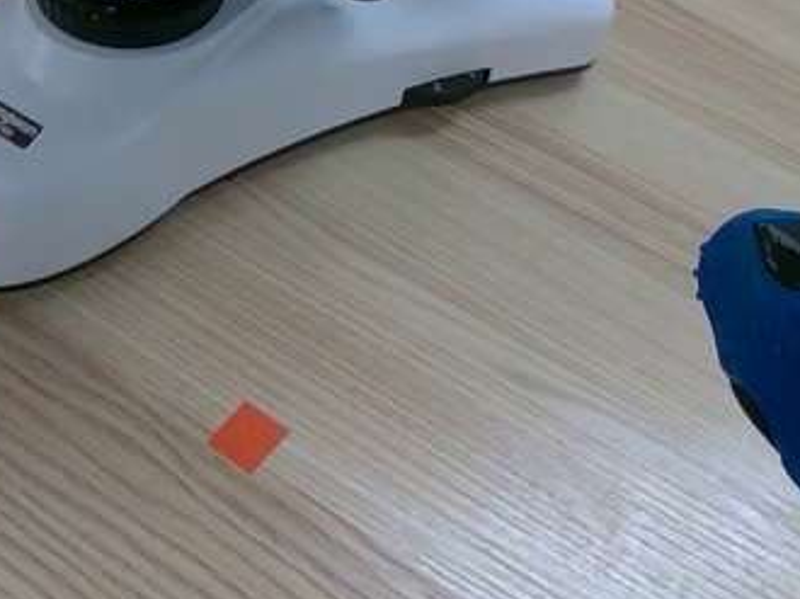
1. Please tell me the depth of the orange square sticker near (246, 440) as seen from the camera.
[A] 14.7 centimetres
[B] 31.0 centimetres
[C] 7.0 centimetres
B
